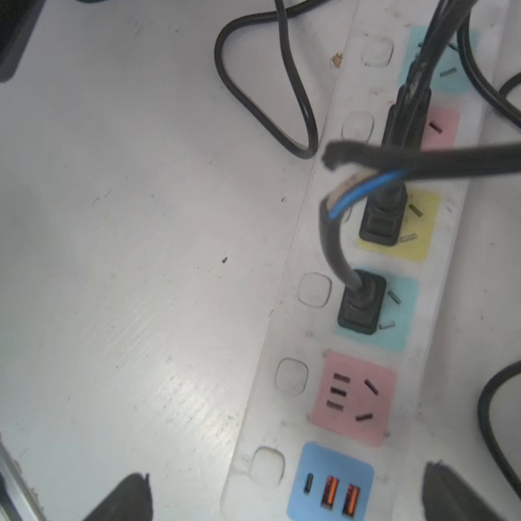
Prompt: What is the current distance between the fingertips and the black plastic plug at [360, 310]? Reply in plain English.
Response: Straight-line range from the fingertips to the black plastic plug at [360, 310]: 9.2 cm.

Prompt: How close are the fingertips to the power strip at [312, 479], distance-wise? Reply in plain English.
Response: Straight-line range from the fingertips to the power strip at [312, 479]: 7.9 cm.

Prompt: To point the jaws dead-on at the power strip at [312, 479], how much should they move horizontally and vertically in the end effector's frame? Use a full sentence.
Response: The alignment correction needed for the power strip at [312, 479] in gripper coordinates is 1.8 cm right and 6.1 cm down.

